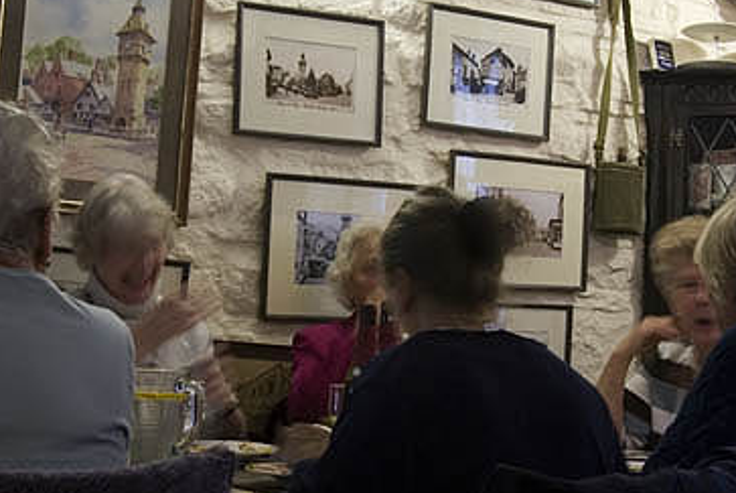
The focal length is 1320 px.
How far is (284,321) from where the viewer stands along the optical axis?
4.51 m

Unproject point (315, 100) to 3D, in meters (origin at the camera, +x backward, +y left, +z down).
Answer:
(-4.62, 0.18, -0.51)

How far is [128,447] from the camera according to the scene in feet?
5.68

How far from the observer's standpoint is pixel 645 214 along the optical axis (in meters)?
5.25

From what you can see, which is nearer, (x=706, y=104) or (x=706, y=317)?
(x=706, y=317)

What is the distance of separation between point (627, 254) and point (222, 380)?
299 centimetres

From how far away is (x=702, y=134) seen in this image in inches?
207

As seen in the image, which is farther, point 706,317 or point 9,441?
point 706,317

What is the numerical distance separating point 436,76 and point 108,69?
1235mm

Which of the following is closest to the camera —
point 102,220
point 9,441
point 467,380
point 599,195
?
point 9,441

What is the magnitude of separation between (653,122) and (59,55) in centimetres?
239

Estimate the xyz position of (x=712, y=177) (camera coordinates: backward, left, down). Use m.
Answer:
(-5.22, -1.37, -0.27)

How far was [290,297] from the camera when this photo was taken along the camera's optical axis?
4512mm

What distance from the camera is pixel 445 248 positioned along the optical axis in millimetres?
2212

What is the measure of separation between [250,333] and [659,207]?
1.79m

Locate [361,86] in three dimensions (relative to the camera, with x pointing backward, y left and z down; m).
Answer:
(-4.71, 0.02, -0.57)

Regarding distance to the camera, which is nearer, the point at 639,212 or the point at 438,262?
the point at 438,262

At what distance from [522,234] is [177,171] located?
2.21m

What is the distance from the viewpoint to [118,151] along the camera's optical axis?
426 centimetres

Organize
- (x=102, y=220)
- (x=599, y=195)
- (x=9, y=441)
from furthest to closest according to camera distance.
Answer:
(x=599, y=195), (x=102, y=220), (x=9, y=441)

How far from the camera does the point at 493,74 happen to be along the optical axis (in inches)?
195

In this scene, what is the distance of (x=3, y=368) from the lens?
154 centimetres

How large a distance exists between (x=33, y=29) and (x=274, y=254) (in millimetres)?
1076
